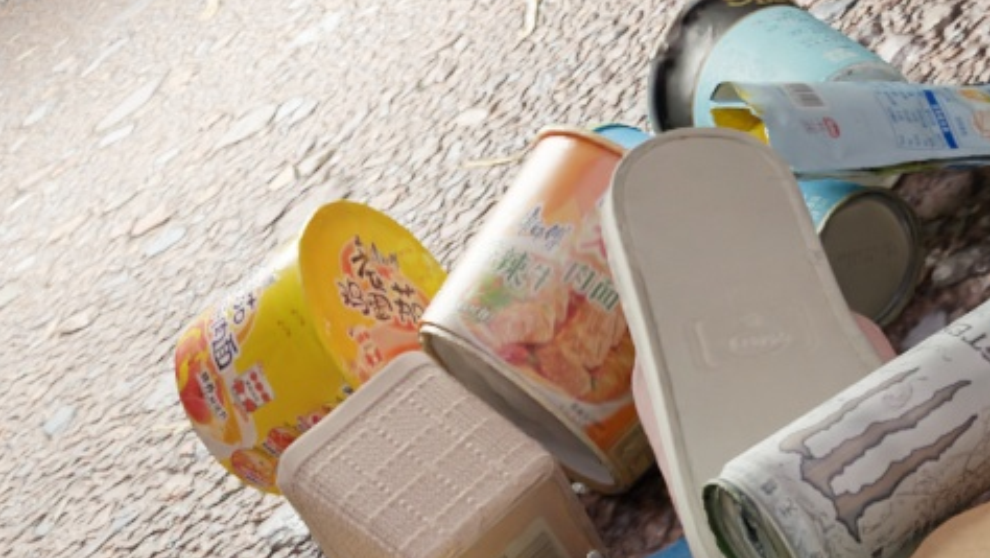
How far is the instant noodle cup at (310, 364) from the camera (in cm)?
100.4
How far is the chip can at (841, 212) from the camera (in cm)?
94.1
